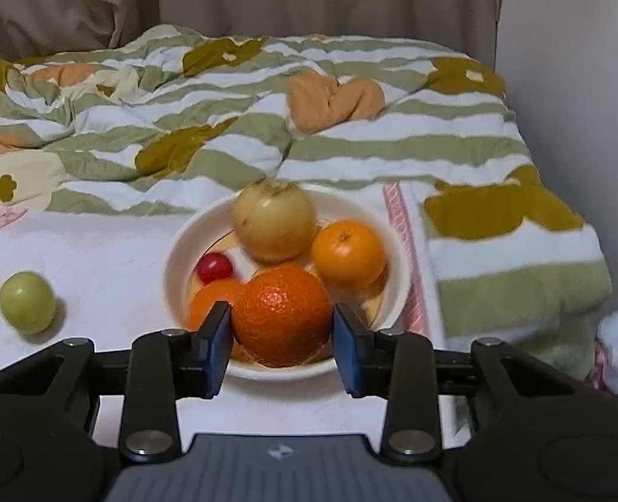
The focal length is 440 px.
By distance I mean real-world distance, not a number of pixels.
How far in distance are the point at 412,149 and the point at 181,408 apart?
658mm

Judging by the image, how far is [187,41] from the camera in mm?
1184

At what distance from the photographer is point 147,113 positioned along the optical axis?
0.96 m

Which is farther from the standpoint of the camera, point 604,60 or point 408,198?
point 604,60

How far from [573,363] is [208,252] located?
0.55 metres

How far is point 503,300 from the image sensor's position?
510mm

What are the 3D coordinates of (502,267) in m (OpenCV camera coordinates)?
(0.238, 0.024, 0.517)

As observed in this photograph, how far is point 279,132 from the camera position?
83.1 cm

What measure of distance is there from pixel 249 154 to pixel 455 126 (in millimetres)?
416

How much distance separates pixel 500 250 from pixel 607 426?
0.51 m

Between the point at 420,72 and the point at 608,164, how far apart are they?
1.616ft

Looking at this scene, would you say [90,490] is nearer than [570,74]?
Yes

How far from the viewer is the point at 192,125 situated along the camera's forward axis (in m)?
0.91

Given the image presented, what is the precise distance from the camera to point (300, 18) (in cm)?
130.7

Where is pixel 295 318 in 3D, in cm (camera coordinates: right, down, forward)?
(-0.4, 1.9, 12.6)

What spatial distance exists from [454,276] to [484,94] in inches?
23.67

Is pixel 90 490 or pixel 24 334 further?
pixel 24 334

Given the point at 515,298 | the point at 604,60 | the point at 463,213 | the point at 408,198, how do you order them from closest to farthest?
the point at 408,198, the point at 515,298, the point at 463,213, the point at 604,60

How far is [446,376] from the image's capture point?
0.10m

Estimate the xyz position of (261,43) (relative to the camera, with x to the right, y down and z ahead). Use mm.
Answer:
(-130, -586, 1171)

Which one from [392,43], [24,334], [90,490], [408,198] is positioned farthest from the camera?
[392,43]

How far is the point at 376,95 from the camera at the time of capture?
0.92 metres

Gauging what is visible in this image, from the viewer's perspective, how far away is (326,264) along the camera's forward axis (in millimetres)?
346
